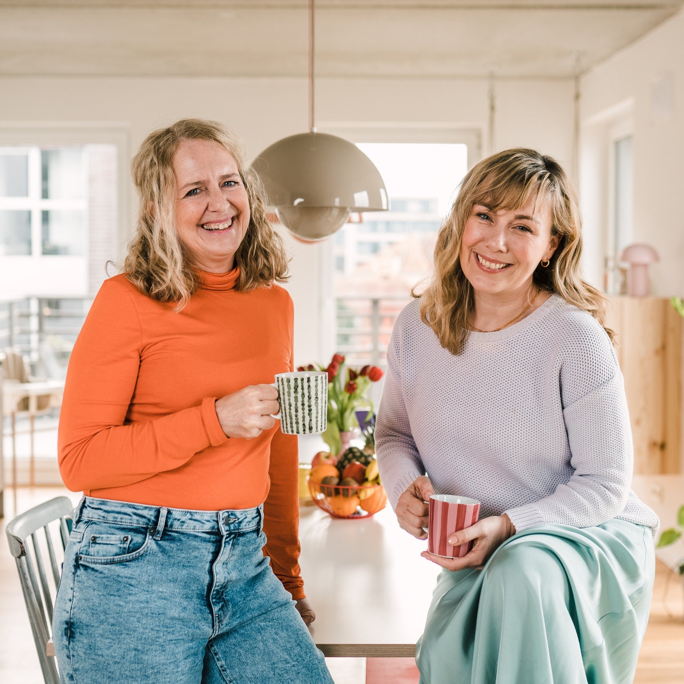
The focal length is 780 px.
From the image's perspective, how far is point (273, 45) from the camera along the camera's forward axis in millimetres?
4176

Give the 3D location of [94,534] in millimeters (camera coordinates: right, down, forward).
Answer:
(-378, 294, 1189)

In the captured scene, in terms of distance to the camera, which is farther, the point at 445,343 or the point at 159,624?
the point at 445,343

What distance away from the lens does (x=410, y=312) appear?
4.99 feet

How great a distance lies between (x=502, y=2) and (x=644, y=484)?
2.49m

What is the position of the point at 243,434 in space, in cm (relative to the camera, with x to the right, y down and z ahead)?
(-15, 14, 120)

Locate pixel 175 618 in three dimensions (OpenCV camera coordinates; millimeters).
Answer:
(-252, 418, 1175)

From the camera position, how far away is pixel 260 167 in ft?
6.31

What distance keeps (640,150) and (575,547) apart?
3.42 m

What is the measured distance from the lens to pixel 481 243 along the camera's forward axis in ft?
4.39

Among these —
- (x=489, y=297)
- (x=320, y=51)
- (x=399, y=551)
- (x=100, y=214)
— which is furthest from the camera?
(x=100, y=214)

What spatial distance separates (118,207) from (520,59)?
2.71 metres

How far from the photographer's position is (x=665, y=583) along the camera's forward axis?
3529 millimetres

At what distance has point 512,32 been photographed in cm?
397

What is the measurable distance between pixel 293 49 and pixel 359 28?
0.55 meters

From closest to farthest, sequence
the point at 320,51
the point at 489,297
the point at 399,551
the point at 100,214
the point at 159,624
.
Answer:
the point at 159,624 < the point at 489,297 < the point at 399,551 < the point at 320,51 < the point at 100,214

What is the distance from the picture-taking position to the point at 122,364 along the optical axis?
3.97 feet

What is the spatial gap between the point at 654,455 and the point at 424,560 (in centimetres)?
229

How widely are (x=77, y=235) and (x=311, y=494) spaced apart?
149 inches

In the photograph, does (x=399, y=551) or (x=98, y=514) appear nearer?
(x=98, y=514)

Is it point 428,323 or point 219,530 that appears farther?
point 428,323

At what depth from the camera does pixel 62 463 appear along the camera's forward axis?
3.97 feet

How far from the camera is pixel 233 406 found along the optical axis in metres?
1.19
